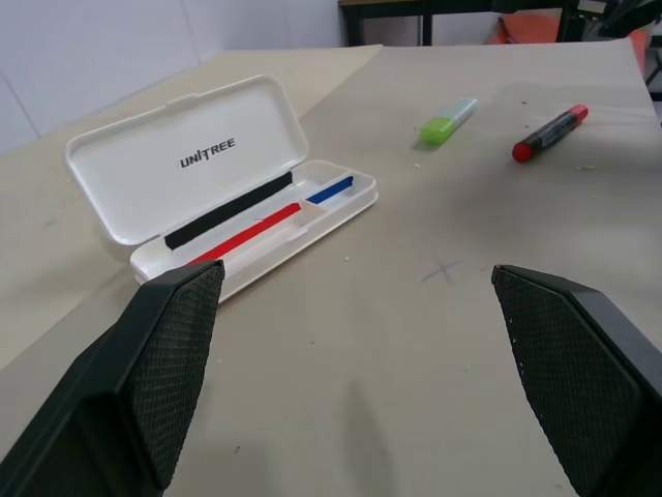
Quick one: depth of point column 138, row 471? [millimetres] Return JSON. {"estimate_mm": 65}
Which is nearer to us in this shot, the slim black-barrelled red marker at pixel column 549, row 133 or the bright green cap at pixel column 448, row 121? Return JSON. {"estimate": "slim black-barrelled red marker"}
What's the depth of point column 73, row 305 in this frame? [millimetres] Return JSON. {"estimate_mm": 287}
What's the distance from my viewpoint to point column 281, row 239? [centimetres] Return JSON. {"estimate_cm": 30.9}
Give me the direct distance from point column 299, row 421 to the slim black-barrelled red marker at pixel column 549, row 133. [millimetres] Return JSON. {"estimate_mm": 331}
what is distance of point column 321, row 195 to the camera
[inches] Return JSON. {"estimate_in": 13.3}
